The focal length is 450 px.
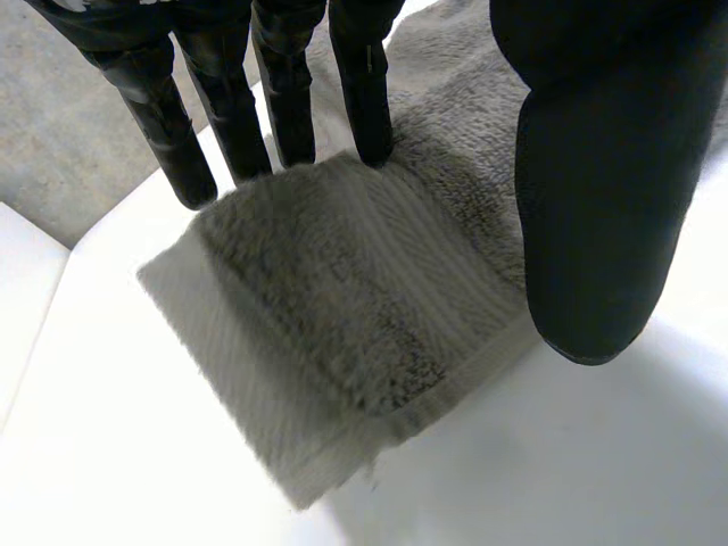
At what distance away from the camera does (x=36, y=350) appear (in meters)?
0.455

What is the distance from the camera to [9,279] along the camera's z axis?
50.4cm

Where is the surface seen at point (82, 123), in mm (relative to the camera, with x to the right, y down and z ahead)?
(-380, -206, 595)

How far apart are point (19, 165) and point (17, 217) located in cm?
6.9

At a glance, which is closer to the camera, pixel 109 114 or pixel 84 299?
pixel 84 299

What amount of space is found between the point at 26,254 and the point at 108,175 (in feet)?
0.496

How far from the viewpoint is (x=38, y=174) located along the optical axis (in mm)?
600

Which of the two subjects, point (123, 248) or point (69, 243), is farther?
point (69, 243)

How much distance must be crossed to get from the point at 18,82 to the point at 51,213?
0.170 metres

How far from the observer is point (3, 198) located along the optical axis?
59.6 cm

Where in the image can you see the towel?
(341,273)

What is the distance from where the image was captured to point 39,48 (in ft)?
1.788

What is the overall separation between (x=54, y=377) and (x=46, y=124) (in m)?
0.363

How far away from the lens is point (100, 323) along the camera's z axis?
0.434m

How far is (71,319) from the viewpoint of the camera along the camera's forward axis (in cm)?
46.9

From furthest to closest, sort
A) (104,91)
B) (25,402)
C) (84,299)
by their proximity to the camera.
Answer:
(104,91)
(84,299)
(25,402)

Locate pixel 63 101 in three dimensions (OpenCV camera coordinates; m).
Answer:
(-0.394, -0.228, 0.577)

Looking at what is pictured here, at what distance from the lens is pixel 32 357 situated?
45.6cm
